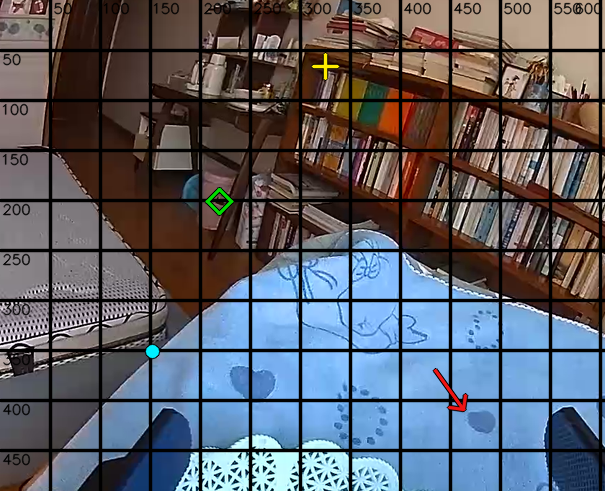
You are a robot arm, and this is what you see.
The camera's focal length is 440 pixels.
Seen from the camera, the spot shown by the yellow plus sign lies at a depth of 199 cm.
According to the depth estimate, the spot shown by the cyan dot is 106 cm from the camera.
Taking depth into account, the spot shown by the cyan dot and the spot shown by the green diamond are 153 cm apart.
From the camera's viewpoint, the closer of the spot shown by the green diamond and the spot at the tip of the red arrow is the spot at the tip of the red arrow.
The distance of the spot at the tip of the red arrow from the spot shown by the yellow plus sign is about 190 cm.
